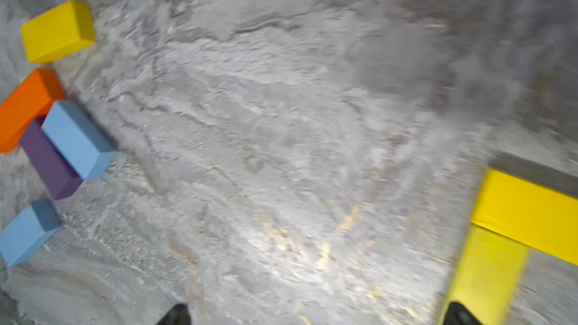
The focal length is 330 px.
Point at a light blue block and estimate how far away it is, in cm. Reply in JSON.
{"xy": [71, 131], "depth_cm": 26.0}
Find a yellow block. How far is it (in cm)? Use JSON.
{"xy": [58, 33], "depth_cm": 26.0}
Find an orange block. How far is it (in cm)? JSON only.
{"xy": [25, 106], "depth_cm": 27.6}
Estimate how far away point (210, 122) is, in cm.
24.0
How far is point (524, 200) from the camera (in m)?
0.173
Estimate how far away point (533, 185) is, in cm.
17.1
